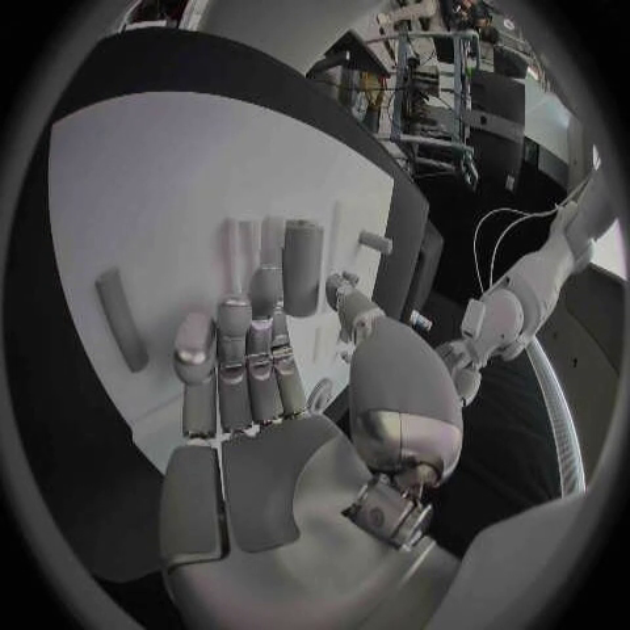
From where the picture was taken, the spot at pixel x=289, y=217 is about 14.4 centimetres away.
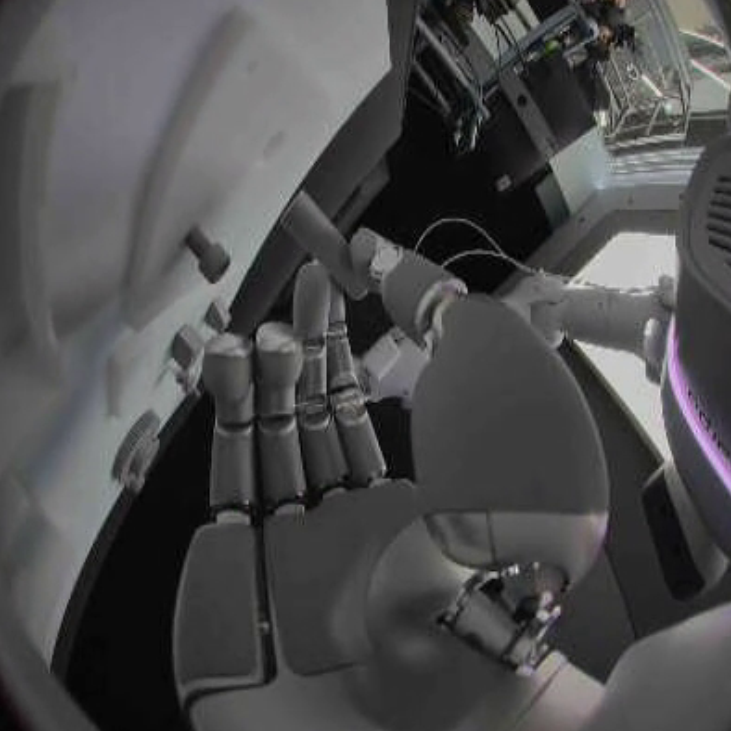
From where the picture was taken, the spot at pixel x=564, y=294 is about 34.4 centimetres away.
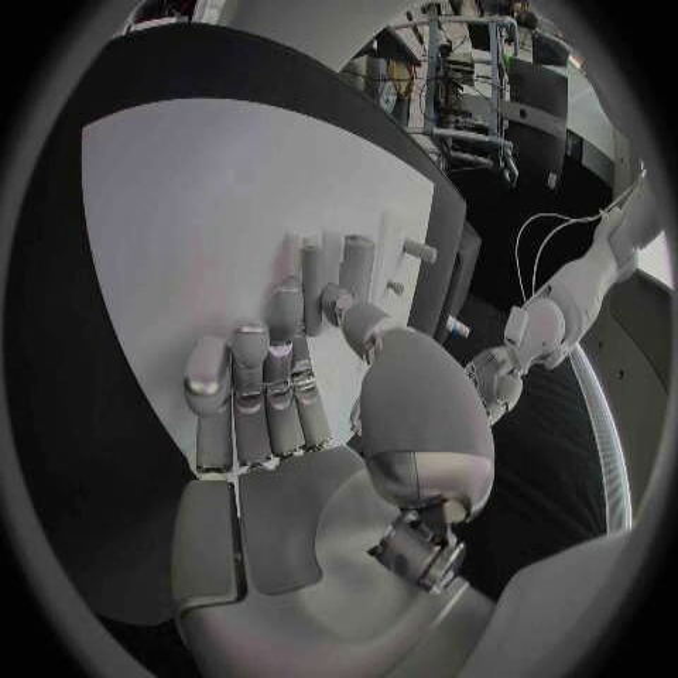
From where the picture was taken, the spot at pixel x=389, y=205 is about 19.0 centimetres away.
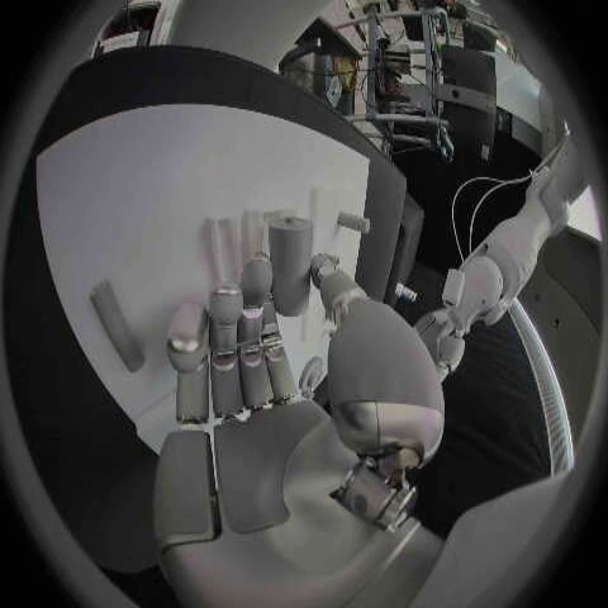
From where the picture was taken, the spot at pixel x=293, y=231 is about 11.4 centimetres away.
